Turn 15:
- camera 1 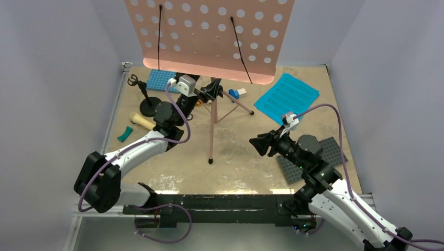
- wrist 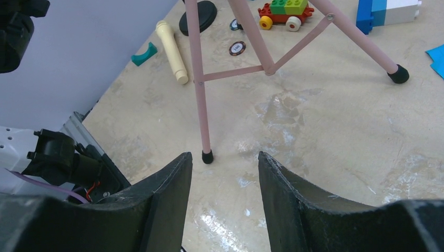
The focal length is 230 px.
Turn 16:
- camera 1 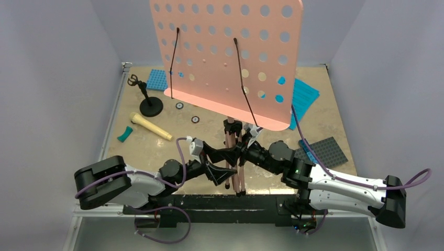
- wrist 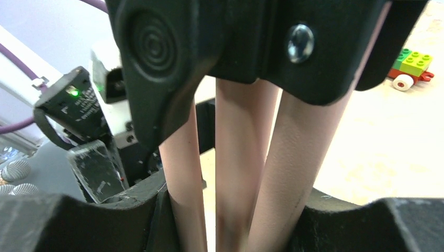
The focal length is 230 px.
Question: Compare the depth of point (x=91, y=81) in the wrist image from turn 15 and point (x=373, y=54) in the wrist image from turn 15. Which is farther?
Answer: point (x=91, y=81) in the wrist image from turn 15

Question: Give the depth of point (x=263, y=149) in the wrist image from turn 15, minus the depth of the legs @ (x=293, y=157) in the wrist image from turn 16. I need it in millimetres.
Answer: 311 mm

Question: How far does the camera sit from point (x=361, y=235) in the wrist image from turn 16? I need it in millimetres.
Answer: 47 mm

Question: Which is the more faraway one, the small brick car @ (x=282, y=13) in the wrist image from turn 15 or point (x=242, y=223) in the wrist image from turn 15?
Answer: the small brick car @ (x=282, y=13) in the wrist image from turn 15

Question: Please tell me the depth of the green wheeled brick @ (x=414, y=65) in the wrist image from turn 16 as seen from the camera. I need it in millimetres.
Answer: 370 mm

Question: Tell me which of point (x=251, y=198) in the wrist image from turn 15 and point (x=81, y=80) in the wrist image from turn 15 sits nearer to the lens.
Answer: point (x=251, y=198) in the wrist image from turn 15

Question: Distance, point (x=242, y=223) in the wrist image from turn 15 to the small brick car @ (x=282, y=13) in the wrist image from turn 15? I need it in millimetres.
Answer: 392 mm

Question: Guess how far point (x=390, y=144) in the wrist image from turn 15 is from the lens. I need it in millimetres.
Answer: 291 mm

